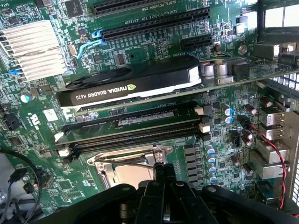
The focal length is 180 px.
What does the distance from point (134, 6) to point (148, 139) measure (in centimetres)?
12.6

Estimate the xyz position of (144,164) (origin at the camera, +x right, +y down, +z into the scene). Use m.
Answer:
(-0.005, 0.058, 0.212)

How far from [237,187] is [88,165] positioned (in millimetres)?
193

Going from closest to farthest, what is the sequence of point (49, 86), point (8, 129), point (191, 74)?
point (191, 74)
point (49, 86)
point (8, 129)

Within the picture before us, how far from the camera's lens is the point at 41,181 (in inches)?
8.29

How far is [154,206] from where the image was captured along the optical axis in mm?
79

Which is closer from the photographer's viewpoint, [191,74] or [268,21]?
[191,74]

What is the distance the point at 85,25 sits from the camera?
15.7cm

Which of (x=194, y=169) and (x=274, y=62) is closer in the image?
(x=274, y=62)

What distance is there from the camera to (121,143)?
20.3 cm

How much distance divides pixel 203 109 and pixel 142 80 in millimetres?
97

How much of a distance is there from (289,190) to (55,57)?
26.8 cm

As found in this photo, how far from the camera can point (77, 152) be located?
20.5 centimetres

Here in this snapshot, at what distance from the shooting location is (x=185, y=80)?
0.346 ft

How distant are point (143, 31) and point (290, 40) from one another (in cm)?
10.5

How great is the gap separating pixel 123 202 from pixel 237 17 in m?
0.166

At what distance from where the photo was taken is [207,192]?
9.5 cm

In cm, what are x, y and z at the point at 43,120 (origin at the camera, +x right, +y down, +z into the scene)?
(-11.4, 0.7, 19.7)

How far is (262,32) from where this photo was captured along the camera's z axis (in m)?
0.155

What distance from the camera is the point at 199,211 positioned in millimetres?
75

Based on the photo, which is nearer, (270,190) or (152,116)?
(152,116)

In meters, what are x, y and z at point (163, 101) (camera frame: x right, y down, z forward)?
(0.014, -0.013, 0.186)

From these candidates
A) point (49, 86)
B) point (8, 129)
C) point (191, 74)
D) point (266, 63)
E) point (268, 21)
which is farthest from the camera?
point (8, 129)
